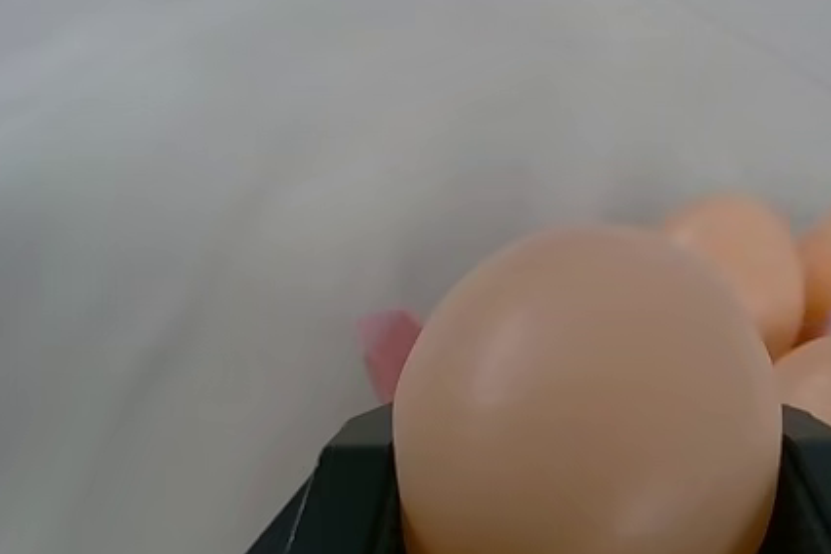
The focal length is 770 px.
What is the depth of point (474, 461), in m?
0.071
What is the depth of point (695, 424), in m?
0.071
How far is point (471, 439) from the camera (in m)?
0.071
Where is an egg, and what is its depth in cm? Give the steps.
Pixel: (590, 416)
Endpoints: (395, 446), (779, 446)
Apparent span = 779 − 395 = 384 px
Actual span ≈ 3.8 cm
Distance = focal length × actual span / apparent span = 770 × 3.8 / 384 = 7.6 cm
